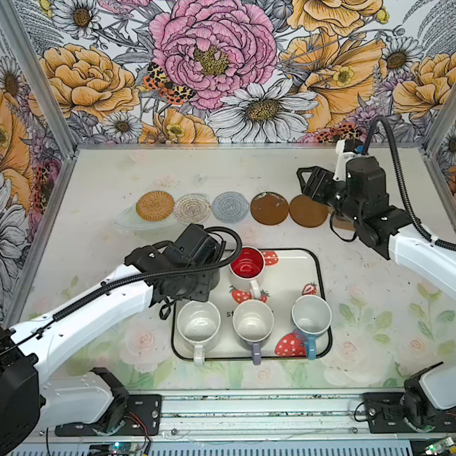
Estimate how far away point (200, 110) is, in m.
1.182
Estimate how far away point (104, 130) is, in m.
1.247
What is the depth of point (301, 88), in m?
1.126
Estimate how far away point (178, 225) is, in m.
1.049
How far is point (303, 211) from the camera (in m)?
1.077
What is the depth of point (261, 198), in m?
1.101
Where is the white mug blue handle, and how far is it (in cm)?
(306, 310), 80.1 cm
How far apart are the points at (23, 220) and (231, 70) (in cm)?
70.0
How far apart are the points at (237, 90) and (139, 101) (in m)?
0.300
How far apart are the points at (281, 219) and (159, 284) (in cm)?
55.7
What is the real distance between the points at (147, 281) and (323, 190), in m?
0.400
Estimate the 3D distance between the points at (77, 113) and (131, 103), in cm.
18.1
